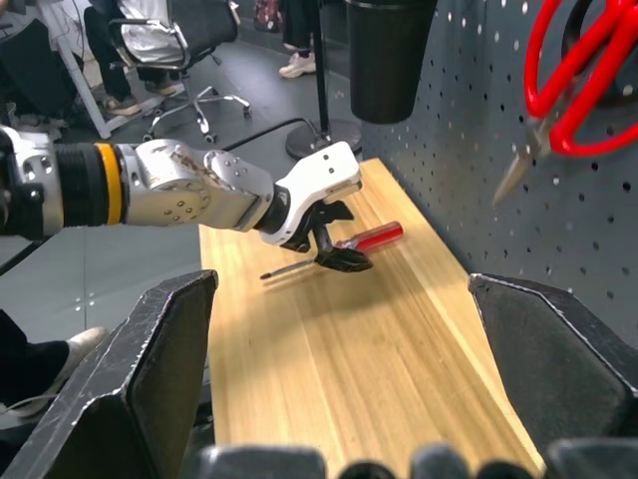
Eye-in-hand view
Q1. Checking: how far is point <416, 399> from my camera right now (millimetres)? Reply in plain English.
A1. The depth is 330 millimeters.

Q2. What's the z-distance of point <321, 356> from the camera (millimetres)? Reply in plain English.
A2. Roughly 365 millimeters from the viewpoint.

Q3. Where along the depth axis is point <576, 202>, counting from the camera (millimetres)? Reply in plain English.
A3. Roughly 277 millimeters from the viewpoint.

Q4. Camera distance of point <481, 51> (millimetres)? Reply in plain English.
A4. Roughly 335 millimeters from the viewpoint.

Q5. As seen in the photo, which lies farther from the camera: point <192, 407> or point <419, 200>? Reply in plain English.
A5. My answer is point <419, 200>.

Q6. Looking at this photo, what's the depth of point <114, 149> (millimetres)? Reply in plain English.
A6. Around 288 millimeters.

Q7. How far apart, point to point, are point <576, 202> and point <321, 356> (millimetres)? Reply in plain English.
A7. Roughly 241 millimeters in a straight line.

